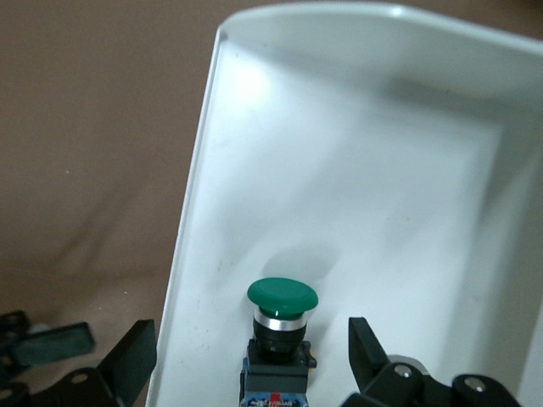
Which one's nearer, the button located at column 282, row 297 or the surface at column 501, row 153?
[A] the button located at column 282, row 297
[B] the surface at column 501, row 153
[A] the button located at column 282, row 297

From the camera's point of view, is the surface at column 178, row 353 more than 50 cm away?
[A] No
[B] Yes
[A] No

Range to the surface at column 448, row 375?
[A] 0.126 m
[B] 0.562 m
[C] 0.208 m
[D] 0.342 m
[C] 0.208 m

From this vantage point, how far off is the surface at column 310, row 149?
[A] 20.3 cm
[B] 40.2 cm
[A] 20.3 cm

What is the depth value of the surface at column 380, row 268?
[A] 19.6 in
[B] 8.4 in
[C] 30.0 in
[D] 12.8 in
[B] 8.4 in

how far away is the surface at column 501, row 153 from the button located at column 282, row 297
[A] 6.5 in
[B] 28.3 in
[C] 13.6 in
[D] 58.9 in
[A] 6.5 in

